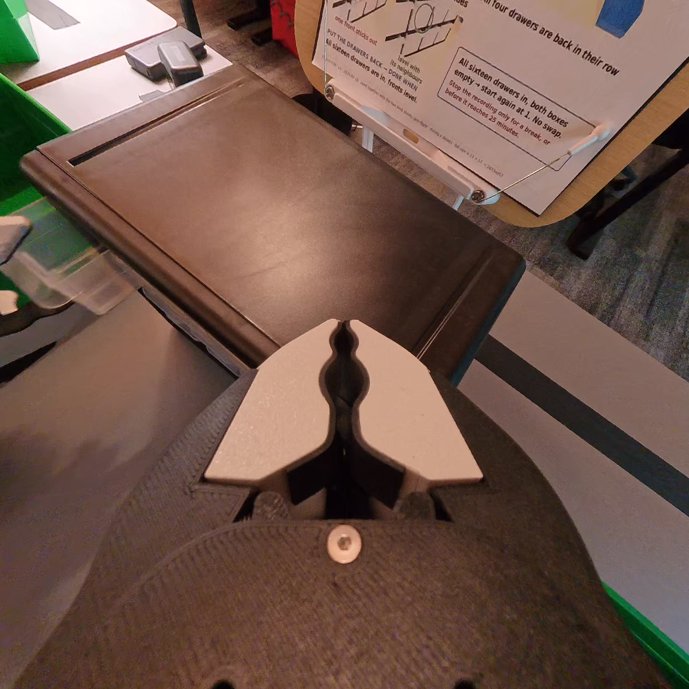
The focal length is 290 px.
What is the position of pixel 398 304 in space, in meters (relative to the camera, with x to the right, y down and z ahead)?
(0.029, -0.022, 0.157)

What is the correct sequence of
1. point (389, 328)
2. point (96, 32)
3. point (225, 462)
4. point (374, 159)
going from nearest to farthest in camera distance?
point (225, 462) → point (389, 328) → point (374, 159) → point (96, 32)

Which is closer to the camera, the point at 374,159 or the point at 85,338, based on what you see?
the point at 374,159

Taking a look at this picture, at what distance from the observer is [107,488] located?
285mm

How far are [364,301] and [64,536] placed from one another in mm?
355

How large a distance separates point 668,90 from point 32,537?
24.08 inches

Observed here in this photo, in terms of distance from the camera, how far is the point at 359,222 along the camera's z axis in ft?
0.568

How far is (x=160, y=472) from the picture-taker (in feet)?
0.214

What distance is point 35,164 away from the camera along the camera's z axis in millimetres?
156

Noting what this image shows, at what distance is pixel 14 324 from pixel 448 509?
26.0 cm

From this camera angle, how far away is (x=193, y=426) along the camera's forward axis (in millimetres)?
76

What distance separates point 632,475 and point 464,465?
0.471 m

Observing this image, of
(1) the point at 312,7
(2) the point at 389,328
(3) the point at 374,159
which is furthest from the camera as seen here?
(1) the point at 312,7

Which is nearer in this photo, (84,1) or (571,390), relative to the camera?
(571,390)

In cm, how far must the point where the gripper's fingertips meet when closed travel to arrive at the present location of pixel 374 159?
12.8

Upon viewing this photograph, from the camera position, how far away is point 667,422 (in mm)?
401

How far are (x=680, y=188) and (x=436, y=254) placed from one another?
2815mm

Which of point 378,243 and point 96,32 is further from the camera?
point 96,32

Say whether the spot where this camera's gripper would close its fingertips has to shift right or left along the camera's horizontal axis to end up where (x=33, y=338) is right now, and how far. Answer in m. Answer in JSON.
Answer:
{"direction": "left", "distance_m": 0.202}

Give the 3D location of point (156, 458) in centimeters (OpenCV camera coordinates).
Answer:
(-19.6, 11.8, 30.1)

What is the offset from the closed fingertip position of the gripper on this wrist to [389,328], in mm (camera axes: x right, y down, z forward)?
(24, 0, 6)

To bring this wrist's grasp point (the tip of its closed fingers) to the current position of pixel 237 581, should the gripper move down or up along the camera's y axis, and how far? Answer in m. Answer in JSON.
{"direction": "down", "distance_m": 0.045}

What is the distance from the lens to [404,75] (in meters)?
0.268

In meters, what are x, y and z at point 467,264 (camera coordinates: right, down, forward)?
(0.074, -0.048, 0.174)

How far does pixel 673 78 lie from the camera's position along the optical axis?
188 millimetres

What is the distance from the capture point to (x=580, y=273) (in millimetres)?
1463

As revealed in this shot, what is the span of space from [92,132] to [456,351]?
0.793 ft
